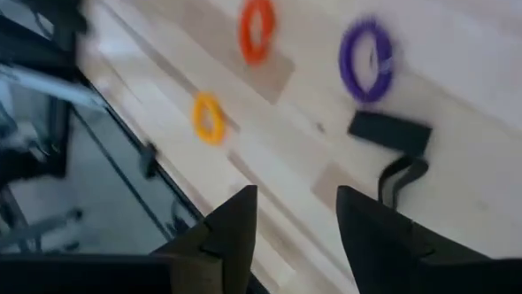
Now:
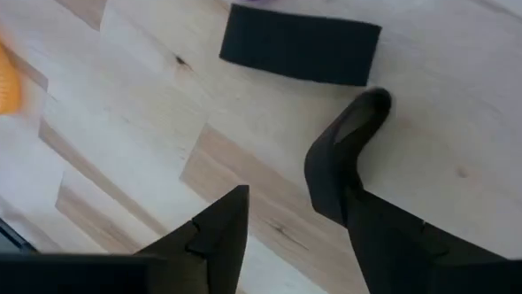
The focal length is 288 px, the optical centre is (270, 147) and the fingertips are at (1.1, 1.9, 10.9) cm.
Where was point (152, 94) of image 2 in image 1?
[301, 142]
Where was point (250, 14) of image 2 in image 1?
[367, 115]
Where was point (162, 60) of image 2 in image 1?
[309, 126]
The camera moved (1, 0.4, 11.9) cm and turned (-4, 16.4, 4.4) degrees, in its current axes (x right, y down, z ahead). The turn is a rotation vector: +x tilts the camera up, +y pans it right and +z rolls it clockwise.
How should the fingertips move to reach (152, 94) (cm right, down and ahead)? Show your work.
Match in image 1: (301, 142)
Lens distortion: small
With the camera's turn undone = (301, 142) rotated by (4, -16.4, -4.4) degrees = (217, 122)
Parallax in x = 217 - 152 = 65 px
Pixels from centre = 217 - 270 = -53 px
Depth = (focal length * move right - pixels from centre * move ahead) / parallax = (288 * 1 - (-53) * 11.9) / 65 = (288 - (-630.7)) / 65 = 918.7 / 65 = 14.1 cm
Right of the camera = (x - centre x) * depth / focal length = (152 - 270) * 14.1 / 288 = -5.8 cm
Down from the camera = (y - centre y) * depth / focal length = (94 - 147) * 14.1 / 288 = -2.6 cm
Offset = (right, down, depth) - fingertips = (-5.8, -2.6, 14.1) - (1.1, 1.9, 10.9) = (-6.9, -4.5, 3.2) cm
Would the fingertips close on that exact spot? no
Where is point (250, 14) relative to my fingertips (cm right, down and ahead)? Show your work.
Match in image 1: (367, 115)
Lens distortion: small
With the camera's turn undone = (367, 115) rotated by (4, -16.4, -4.4) degrees = (278, 93)
Parallax in y = 93 - 14 = 79 px
Pixels from centre = 93 - 147 = -54 px
Depth = (focal length * move down - pixels from centre * move ahead) / parallax = (288 * 0.4 - (-54) * 11.9) / 79 = (115.2 - (-642.6)) / 79 = 757.8 / 79 = 9.6 cm
Right of the camera = (x - centre x) * depth / focal length = (250 - 270) * 9.6 / 288 = -0.7 cm
Down from the camera = (y - centre y) * depth / focal length = (14 - 147) * 9.6 / 288 = -4.4 cm
Offset = (right, down, depth) - fingertips = (-0.7, -4.4, 9.6) - (1.1, 1.9, 10.9) = (-1.8, -6.3, -1.3) cm
Would the fingertips close on that exact spot? no
